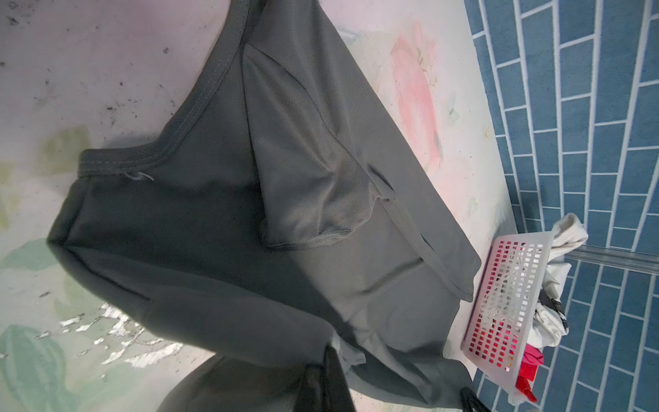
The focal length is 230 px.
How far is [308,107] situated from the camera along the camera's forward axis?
18.6 centimetres

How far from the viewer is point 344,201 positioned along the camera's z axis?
8.86 inches

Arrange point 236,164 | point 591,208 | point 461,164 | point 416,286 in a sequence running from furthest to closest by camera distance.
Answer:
point 591,208
point 461,164
point 416,286
point 236,164

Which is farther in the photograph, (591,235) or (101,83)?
(591,235)

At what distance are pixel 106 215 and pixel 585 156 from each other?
2.463 feet

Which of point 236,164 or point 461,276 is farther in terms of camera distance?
point 461,276

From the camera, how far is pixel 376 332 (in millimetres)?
308

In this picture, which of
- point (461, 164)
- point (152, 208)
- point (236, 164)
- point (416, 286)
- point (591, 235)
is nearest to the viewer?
point (152, 208)

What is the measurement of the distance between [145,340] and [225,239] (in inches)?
3.21

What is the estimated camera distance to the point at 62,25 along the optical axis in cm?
12.0

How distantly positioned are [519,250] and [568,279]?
32.2 centimetres

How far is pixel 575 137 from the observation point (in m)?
0.449

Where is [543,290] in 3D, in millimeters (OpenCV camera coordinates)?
(555, 152, 573)

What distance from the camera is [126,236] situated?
0.144 meters

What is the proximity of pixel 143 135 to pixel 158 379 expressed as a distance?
0.159 metres

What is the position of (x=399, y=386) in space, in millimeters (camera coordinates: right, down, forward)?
(111, 214, 327)

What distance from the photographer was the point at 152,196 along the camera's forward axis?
0.149m

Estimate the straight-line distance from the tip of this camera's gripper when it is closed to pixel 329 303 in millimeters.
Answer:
157

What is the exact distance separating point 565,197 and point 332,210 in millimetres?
685

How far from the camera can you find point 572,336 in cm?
60.1

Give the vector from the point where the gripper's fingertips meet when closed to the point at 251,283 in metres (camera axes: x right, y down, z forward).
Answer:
(-0.059, -0.004, 0.102)

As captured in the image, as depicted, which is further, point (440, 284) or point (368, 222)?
point (440, 284)

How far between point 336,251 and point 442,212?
0.219 metres

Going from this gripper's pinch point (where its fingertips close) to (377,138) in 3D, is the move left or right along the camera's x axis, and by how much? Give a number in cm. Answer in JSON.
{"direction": "right", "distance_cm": 6.3}

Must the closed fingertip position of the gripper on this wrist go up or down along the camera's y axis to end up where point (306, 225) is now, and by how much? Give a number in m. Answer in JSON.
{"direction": "up", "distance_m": 0.050}

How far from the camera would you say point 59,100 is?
123 millimetres

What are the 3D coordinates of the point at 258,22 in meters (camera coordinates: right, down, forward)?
(-0.046, -0.140, 0.170)
